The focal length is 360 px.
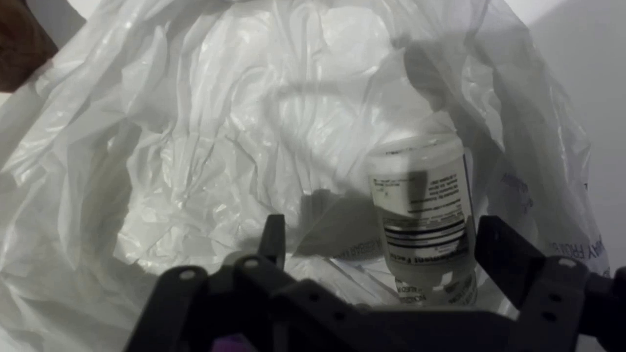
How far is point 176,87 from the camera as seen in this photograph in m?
0.185

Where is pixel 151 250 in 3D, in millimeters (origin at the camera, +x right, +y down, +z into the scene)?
(-97, 43, 213)

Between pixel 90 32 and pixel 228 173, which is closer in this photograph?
pixel 90 32

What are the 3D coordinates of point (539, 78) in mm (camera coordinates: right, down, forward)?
(92, -41, 147)

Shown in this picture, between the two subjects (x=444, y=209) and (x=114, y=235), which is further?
(x=114, y=235)

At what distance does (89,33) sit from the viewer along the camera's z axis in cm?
16.1

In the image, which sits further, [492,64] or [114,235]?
[114,235]

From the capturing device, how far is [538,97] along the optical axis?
148 millimetres

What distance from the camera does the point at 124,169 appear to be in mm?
196

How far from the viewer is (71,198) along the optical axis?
6.86 inches

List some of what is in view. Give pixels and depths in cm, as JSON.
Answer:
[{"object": "bottle", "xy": [421, 205], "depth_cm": 15.6}]

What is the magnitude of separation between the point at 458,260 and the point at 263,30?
14.7 centimetres

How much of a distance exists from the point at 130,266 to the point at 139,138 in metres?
0.080

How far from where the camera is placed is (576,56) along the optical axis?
187 millimetres

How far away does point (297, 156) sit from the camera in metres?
0.196

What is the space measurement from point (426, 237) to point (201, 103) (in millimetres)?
132

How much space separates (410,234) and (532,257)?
5.0 cm

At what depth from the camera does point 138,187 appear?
7.94 inches
